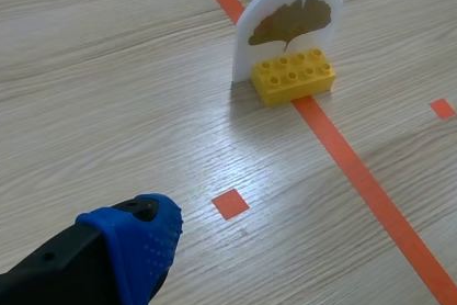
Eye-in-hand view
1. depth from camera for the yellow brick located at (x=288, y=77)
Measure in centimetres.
Approx. 35.7 cm.
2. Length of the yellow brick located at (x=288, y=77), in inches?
Approx. 2.6 in.
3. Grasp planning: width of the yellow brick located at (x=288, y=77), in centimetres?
Approx. 3.5 cm.
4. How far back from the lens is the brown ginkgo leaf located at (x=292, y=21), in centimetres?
Approx. 33.0 cm.
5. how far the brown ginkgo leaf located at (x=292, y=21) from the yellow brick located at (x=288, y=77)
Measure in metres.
Approx. 0.045 m.
